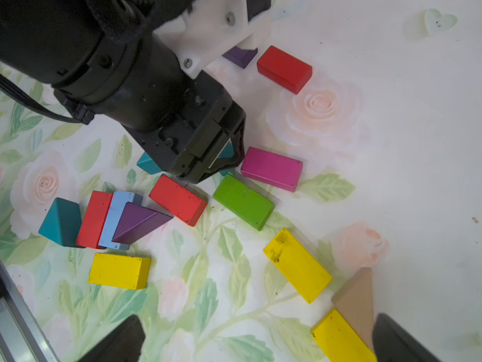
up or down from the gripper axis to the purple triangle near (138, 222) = down
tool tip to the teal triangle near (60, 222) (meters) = 0.270
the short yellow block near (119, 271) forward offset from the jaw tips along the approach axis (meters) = 0.119
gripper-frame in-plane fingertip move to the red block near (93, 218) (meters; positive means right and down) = [-0.186, 0.056]
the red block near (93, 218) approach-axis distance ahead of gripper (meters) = 0.159
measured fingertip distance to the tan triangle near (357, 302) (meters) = 0.120
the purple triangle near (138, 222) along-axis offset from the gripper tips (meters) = 0.136
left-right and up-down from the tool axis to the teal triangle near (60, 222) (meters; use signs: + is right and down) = [-0.217, 0.055]
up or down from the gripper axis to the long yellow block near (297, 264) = down
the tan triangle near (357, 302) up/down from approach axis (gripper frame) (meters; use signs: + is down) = 0.065
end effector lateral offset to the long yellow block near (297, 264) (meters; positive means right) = 0.036
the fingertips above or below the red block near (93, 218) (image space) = below
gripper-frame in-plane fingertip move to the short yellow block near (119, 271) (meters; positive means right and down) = [-0.144, 0.090]
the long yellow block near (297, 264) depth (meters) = 0.210
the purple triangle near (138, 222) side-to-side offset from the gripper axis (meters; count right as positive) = -0.122
